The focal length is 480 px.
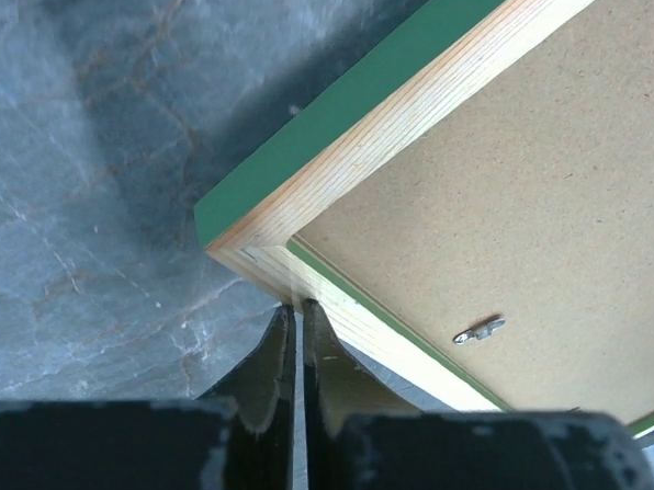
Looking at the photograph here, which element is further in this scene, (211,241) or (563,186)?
(563,186)

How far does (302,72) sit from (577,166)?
0.104 m

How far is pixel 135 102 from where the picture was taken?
0.109 meters

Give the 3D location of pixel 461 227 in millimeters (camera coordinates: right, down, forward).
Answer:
(46, -6, 167)

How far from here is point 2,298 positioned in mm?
134

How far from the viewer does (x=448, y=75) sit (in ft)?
0.367

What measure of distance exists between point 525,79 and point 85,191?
0.121 m

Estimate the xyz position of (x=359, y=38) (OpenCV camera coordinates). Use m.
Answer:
(0.008, -0.050, 0.116)

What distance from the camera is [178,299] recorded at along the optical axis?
6.18 inches

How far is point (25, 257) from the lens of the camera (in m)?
0.127

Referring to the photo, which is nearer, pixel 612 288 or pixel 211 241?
pixel 211 241

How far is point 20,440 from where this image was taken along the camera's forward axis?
31mm

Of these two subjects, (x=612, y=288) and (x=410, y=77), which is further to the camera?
(x=612, y=288)

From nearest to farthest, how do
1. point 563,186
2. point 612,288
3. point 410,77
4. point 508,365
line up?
point 410,77 < point 563,186 < point 612,288 < point 508,365

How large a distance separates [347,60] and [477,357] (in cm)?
17.4

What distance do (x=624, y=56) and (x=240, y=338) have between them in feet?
0.505

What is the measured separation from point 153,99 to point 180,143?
0.52 inches

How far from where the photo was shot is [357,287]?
0.554ft

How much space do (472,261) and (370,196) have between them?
61 millimetres

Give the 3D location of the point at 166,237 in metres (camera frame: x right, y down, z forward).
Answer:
(-0.047, -0.002, 0.138)

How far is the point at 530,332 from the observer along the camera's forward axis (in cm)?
24.0

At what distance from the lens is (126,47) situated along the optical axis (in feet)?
0.330

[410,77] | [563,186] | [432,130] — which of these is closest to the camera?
[410,77]
